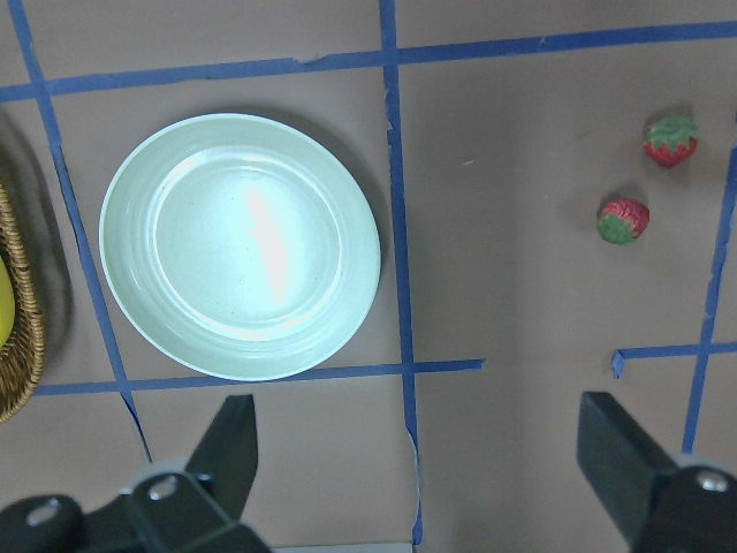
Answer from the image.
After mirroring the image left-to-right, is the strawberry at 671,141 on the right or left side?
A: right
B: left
B
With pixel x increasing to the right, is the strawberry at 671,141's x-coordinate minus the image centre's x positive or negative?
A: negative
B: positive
B
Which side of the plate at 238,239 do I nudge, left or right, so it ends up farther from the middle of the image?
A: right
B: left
A
